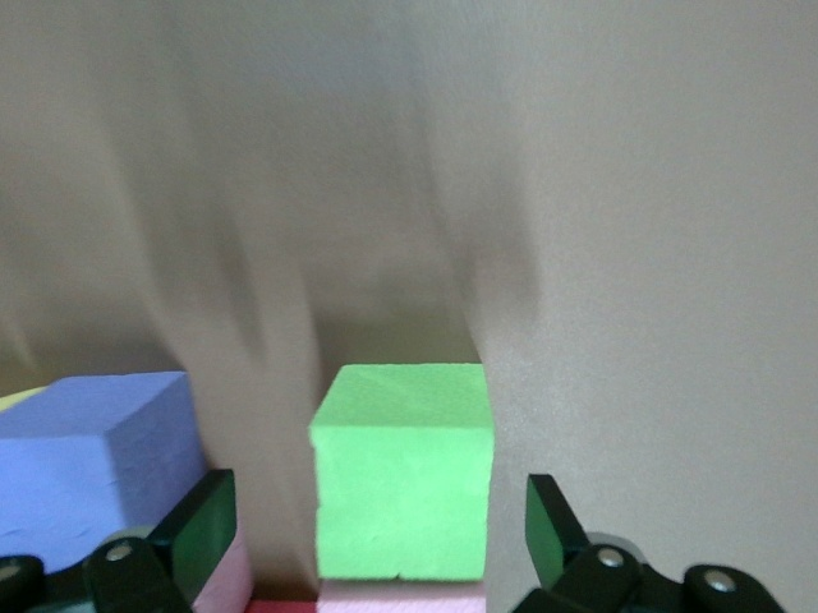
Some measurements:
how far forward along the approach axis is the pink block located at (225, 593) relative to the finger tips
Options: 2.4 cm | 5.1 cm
5.1 cm
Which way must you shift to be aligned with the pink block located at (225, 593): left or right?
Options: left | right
left
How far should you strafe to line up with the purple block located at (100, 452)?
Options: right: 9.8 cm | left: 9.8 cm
left: 9.8 cm
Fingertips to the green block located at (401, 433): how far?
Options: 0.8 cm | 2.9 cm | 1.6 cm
2.9 cm
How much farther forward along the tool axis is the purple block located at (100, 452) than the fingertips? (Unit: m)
0.007 m
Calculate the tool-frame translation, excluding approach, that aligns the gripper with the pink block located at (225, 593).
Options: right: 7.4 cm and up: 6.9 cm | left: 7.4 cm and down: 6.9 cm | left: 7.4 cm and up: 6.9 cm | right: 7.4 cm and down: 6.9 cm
left: 7.4 cm and down: 6.9 cm
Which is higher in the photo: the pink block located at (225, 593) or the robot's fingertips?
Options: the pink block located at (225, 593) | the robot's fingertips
the robot's fingertips
